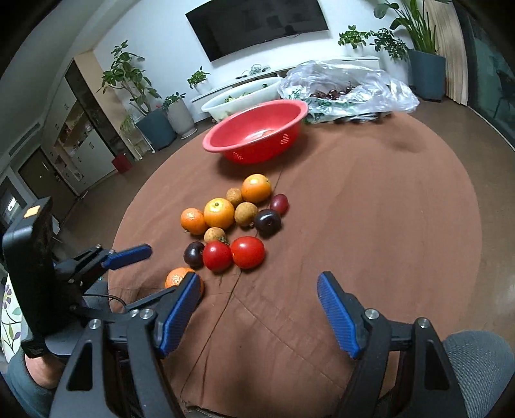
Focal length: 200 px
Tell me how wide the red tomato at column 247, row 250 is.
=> Around 1.2 inches
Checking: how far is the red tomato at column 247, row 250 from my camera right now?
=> Around 7.1 inches
